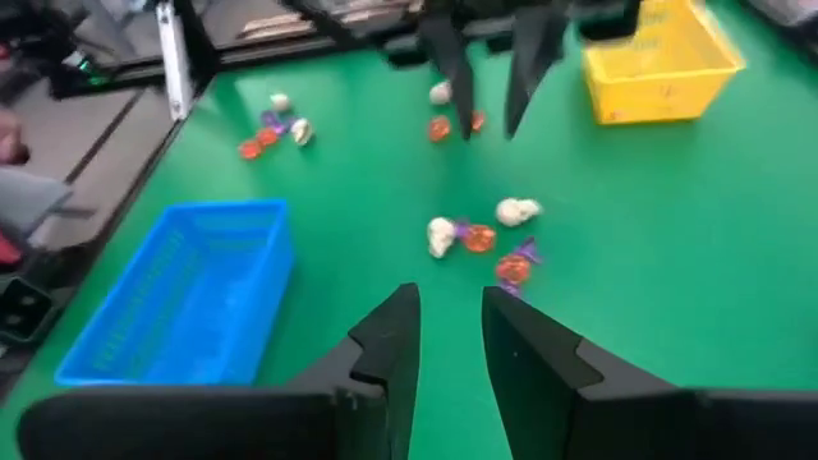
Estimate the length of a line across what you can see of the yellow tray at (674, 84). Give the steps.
Real span ≈ 14.4 cm
Opposite edges: (597, 118), (716, 23)
Span in the image = √((716 − 597)² + (118 − 23)²) = 152 px
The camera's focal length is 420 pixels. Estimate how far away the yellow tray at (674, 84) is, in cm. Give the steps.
Depth = focal length × real span ÷ span in the image = 420 × 14.4 ÷ 152 = 39.8 cm
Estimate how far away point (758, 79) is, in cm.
41.7
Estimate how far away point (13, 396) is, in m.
0.32
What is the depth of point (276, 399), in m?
0.04
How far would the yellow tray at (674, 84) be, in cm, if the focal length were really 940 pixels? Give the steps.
Depth = focal length × real span ÷ span in the image = 940 × 14.4 ÷ 152 = 89.1 cm
